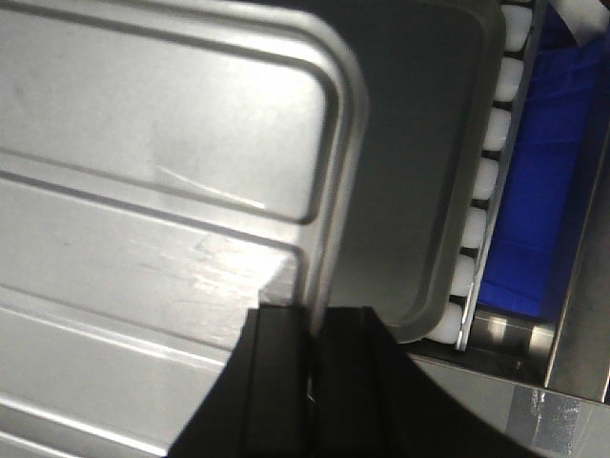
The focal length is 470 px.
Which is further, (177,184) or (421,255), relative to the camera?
(421,255)

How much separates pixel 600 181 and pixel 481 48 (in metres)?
0.12

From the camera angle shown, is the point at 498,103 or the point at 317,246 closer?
the point at 317,246

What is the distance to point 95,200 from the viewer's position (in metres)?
0.13

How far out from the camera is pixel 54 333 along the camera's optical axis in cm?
14.2

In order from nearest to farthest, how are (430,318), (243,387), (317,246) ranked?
(243,387), (317,246), (430,318)

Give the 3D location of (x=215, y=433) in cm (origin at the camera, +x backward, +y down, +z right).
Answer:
(-6.8, 3.2, -1.3)

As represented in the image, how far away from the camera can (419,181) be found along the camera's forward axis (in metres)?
0.34

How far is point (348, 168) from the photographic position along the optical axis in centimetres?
11.7

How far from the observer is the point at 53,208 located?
13.2 centimetres

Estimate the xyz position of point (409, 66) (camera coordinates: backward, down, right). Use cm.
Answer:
(-35.0, -10.8, 7.8)

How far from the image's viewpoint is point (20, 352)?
0.14 metres

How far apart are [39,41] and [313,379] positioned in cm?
11.0

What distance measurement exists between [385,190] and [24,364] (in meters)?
0.25

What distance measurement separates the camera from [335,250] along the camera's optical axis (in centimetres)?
11.5

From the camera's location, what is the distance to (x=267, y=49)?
11.5cm

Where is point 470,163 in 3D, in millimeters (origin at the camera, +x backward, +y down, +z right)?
(-339, -35, 120)

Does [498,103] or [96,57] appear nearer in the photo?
[96,57]

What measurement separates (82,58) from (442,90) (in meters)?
0.28

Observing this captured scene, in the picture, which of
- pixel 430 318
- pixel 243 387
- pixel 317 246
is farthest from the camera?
pixel 430 318

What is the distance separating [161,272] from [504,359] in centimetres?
29.6

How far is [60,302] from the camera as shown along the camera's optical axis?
0.454 feet
